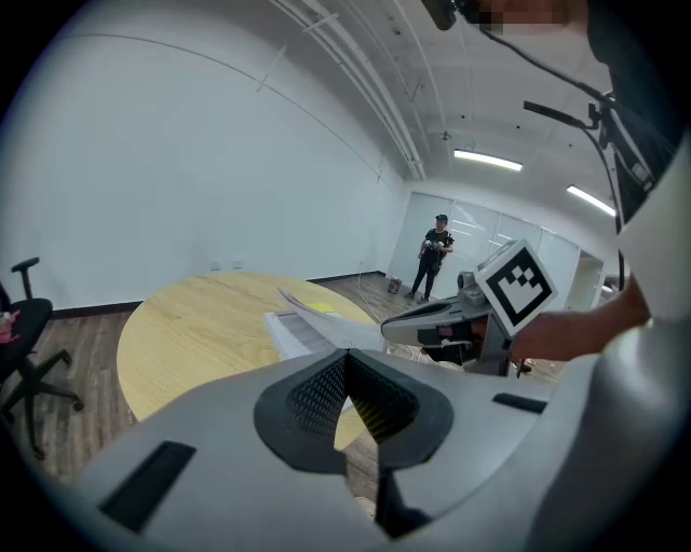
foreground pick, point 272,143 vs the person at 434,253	point 272,143
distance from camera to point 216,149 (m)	0.89
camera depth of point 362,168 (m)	2.31
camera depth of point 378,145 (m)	2.37
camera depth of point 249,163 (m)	1.16
